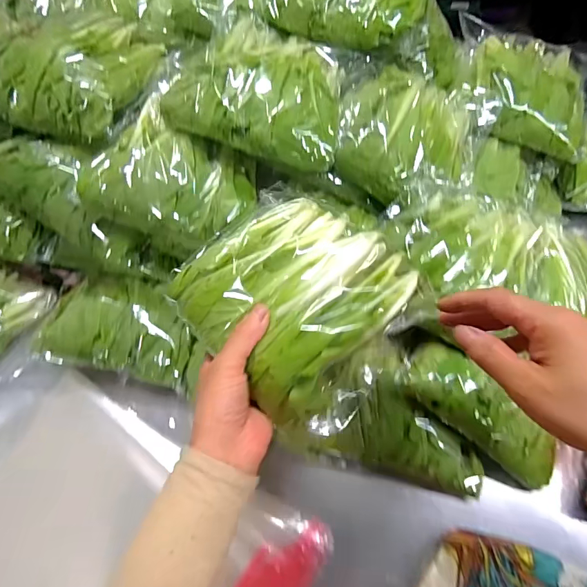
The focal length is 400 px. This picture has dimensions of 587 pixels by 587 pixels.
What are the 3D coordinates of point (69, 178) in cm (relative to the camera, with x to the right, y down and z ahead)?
(-26.4, -13.5, 47.6)

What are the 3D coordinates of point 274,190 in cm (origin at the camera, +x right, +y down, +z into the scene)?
(-2.0, -11.0, 43.0)

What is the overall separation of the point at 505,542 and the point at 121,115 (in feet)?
2.098

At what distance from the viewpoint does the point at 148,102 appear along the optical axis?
0.496 m

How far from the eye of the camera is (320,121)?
439 millimetres

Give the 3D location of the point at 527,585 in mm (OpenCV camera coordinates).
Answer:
(242, 301, 418)

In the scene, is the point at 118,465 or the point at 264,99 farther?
the point at 118,465

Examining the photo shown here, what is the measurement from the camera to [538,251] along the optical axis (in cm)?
48.2

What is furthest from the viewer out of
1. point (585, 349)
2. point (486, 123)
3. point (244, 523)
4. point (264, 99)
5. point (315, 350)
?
point (486, 123)

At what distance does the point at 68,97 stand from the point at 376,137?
34.7 cm

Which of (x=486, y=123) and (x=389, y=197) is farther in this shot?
(x=486, y=123)

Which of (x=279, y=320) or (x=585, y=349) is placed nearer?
(x=585, y=349)

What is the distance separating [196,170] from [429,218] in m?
0.266

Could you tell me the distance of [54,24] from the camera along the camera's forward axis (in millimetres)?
483

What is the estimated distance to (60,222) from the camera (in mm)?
476

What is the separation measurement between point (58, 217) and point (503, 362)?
48.0 cm

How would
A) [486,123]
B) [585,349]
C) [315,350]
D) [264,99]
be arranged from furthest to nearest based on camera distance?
[486,123] > [264,99] > [315,350] > [585,349]

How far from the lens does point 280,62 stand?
1.513ft

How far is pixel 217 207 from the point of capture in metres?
0.463

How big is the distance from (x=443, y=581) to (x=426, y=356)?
0.752ft

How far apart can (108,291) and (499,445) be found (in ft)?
1.623

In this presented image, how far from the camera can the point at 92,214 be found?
0.470 meters

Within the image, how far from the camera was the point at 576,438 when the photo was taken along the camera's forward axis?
22.3 centimetres
